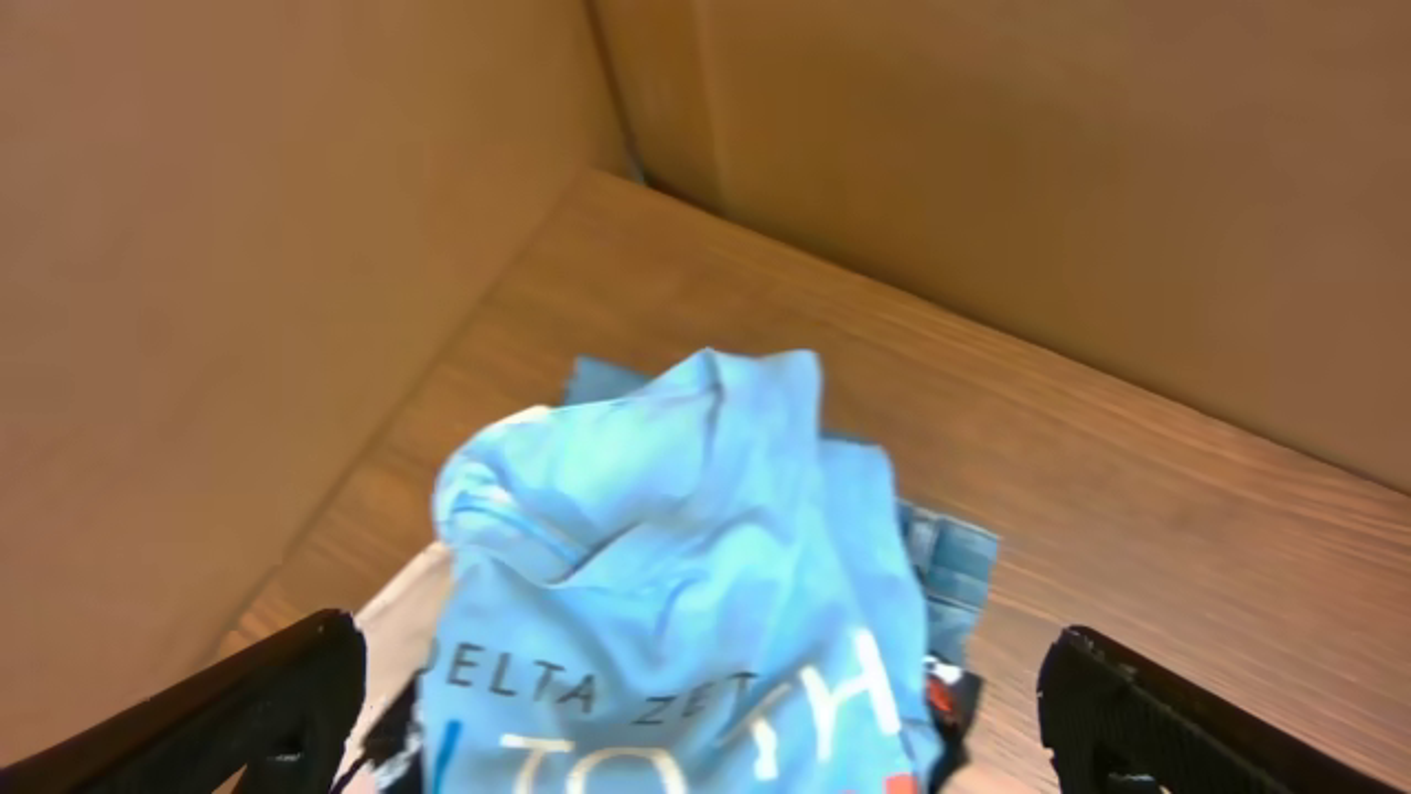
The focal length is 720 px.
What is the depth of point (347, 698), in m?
0.091
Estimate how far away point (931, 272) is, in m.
0.478
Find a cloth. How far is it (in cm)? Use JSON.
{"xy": [684, 627], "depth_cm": 25.2}
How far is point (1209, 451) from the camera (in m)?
0.443
